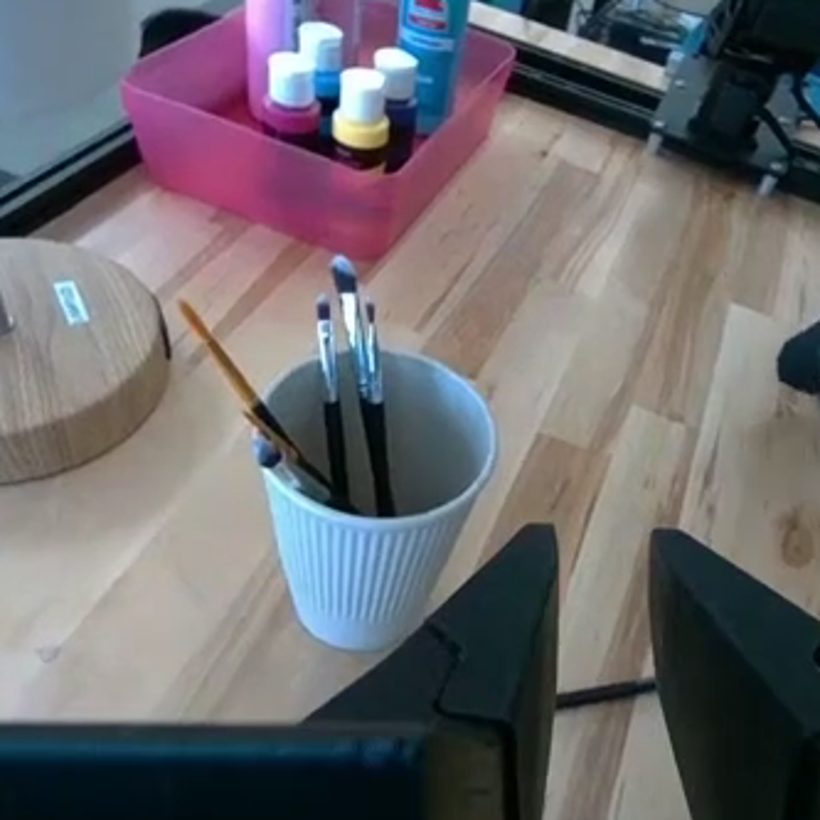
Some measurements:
Is the cup less than 37 cm from where the fingers end? Answer yes or no. -> yes
how far do I still have to push forward to be even with the bottle at pixel (360, 114)
I need it in centimetres. -> about 41.7 cm
How far forward of the tool tip is the pink tray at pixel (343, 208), along the tool axis in centimetres? -> about 40.8 cm
From the jaws, how far left or right is the pink tray in centimetres? -> left by 12.7 cm
Shift the hand to face the bottle at pixel (360, 114): how much over and up or down in centimetres? -> left by 11.4 cm / up by 7.5 cm
